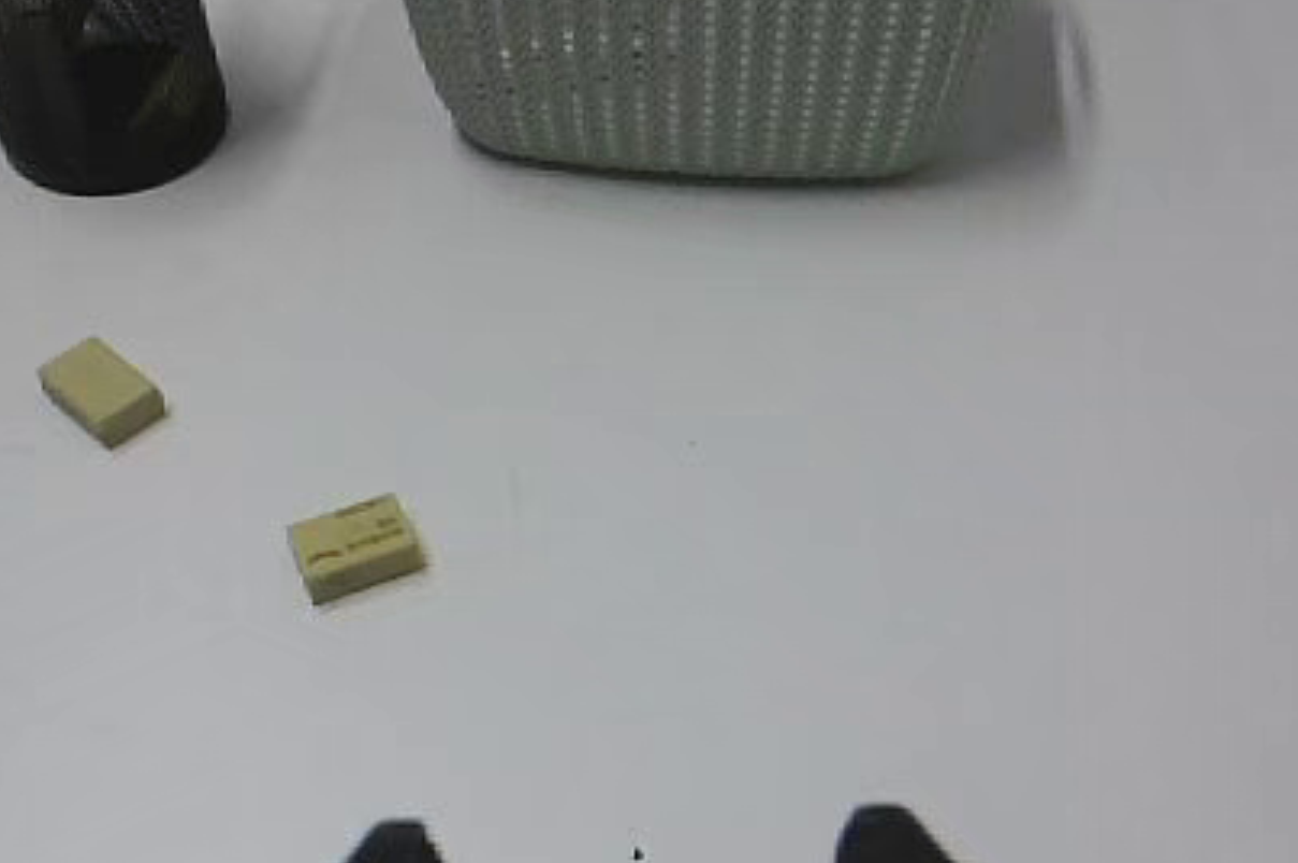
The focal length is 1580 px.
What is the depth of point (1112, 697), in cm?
40.1
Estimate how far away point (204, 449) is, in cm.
45.5
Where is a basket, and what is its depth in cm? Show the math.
Position in the image: (710, 30)
Edge pixels: (417, 41), (987, 41)
Apparent size = 987 - 417 = 570 px
Actual size ≈ 17.7 cm
Distance = focal length * actual size / apparent size = 1580 * 17.7 / 570 = 49.1 cm
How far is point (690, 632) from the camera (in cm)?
41.4
